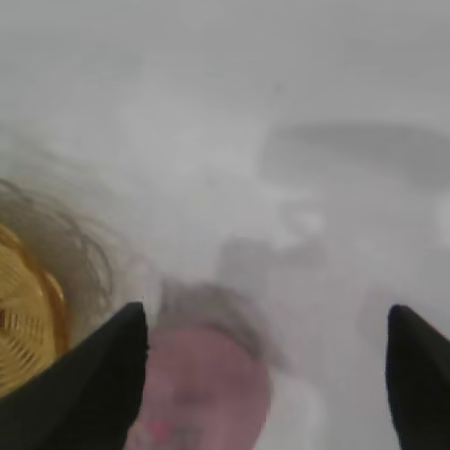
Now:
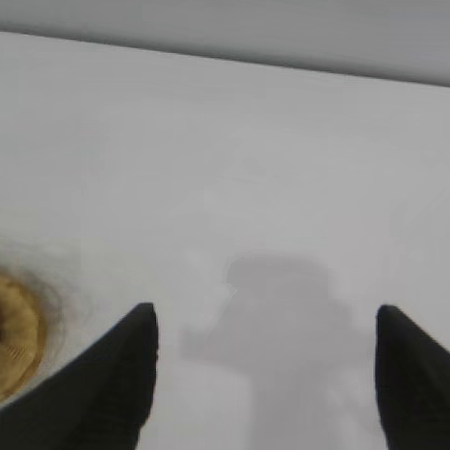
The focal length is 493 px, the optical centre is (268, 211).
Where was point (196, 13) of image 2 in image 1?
out of view
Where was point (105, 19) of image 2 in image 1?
out of view
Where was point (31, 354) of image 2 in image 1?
hidden
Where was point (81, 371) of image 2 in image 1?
on the gripper
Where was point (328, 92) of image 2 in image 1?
out of view
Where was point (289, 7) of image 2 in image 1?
out of view
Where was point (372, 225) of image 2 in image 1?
out of view
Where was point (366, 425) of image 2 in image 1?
out of view
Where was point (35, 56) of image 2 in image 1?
out of view
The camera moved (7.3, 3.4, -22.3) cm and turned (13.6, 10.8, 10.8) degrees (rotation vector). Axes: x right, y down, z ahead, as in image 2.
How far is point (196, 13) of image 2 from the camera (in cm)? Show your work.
Same point in image 1: out of view, so can't triangulate
Estimated depth ≈ 48.6 cm
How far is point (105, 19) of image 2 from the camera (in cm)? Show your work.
Same point in image 1: out of view, so can't triangulate
Estimated depth ≈ 51.0 cm
